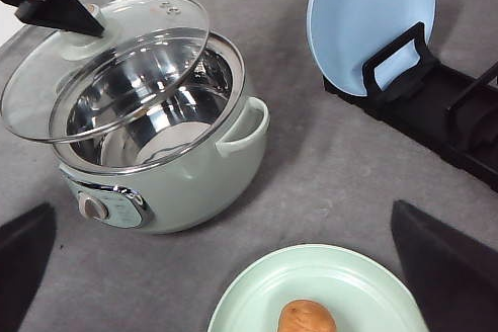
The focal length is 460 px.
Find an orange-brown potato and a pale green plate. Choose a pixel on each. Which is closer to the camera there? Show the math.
Orange-brown potato: at (306, 327), depth ≈ 38.6 cm
Pale green plate: at (336, 274), depth ≈ 45.2 cm
Comparison: 38.6 < 45.2
Answer: orange-brown potato
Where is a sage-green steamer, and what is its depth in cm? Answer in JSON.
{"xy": [165, 128], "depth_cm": 63.1}
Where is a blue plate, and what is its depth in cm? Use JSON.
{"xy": [371, 6], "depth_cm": 59.1}
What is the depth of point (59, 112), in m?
0.537
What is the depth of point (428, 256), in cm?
9.6
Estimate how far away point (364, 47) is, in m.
0.597
